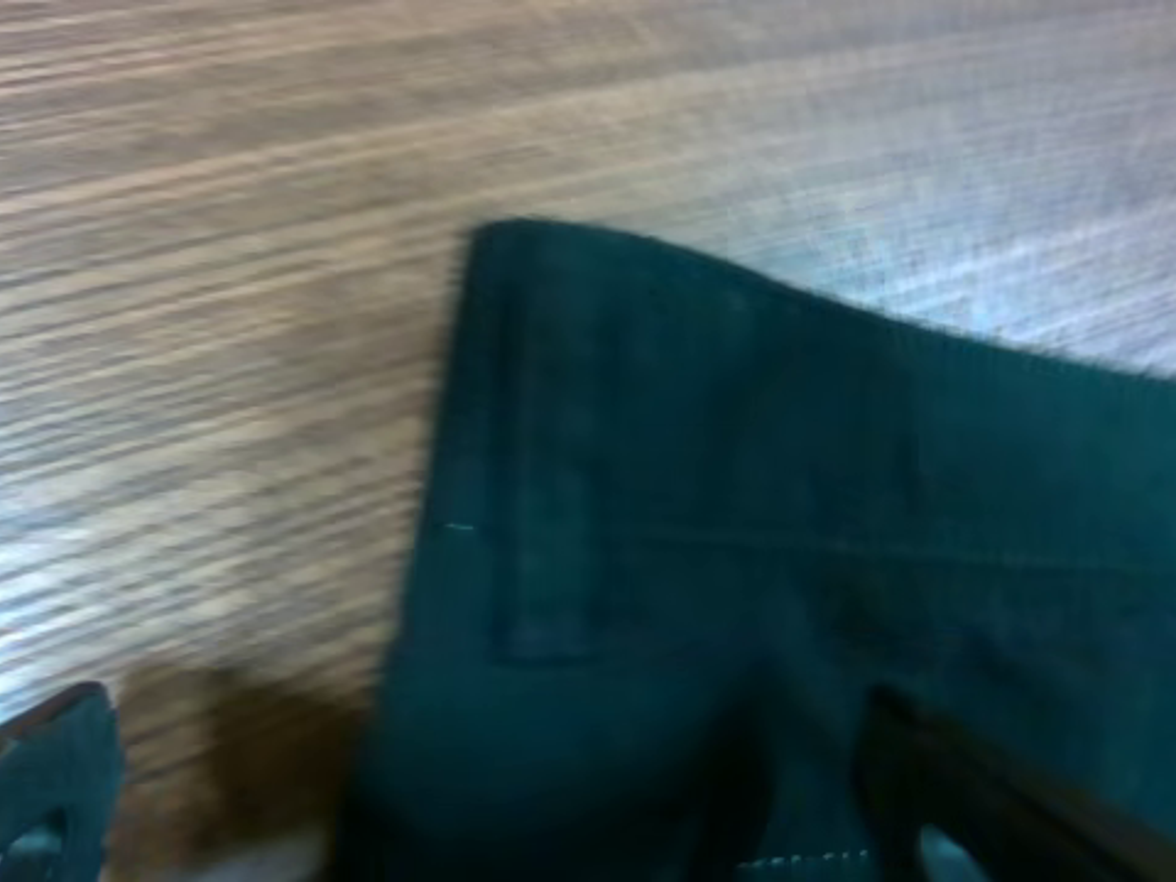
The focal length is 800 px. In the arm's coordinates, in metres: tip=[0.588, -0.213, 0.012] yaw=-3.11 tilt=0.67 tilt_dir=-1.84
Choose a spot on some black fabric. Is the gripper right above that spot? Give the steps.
Black fabric: at (790, 501)
Spot straight below the gripper: (456, 701)
Error right in the picture ~ 0.055 m
Error up in the picture ~ 0.030 m
Picture right, in the arm's axes = (cos(yaw), sin(yaw)) = (cos(-3.11), sin(-3.11)) = (-1.000, -0.032)
Picture up, in the arm's axes = (-sin(yaw), cos(yaw)) = (0.032, -1.000)
Move = error right * picture right + error up * picture up = 0.055 * (-1.000, -0.032) + 0.030 * (0.032, -1.000) = (-0.054, -0.032) m
Target = tip + move = (0.588, -0.213) + (-0.054, -0.032) = (0.534, -0.245) m
Length of the move = sqrt((-0.054)**2 + (-0.032)**2) = 0.063 m
Lined up (within 0.02 m)? 0.063 >= 0.02, so no
